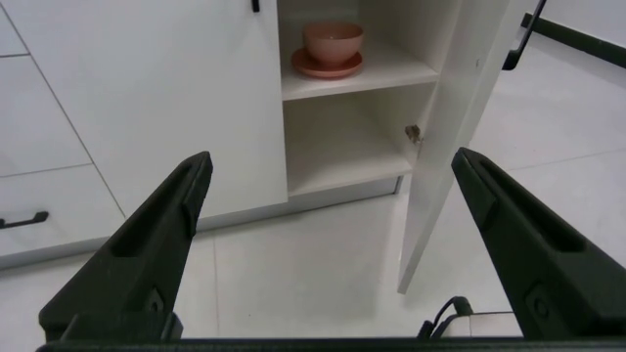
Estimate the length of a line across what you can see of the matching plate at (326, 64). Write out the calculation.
Actual span ≈ 16.0 cm
Edges: (291, 62), (361, 67)
Apparent span = √((361 - 291)² + (67 - 62)²) = 70 px
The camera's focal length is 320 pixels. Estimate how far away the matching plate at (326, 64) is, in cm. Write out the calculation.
Distance from the camera = focal length · actual span / apparent span = 320 · 16.0 / 70 = 73.1 cm
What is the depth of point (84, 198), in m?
0.673
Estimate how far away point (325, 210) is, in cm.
92.7
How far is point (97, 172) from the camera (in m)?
0.643
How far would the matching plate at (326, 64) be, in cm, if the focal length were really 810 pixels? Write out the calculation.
Distance from the camera = focal length · actual span / apparent span = 810 · 16.0 / 70 = 185.1 cm
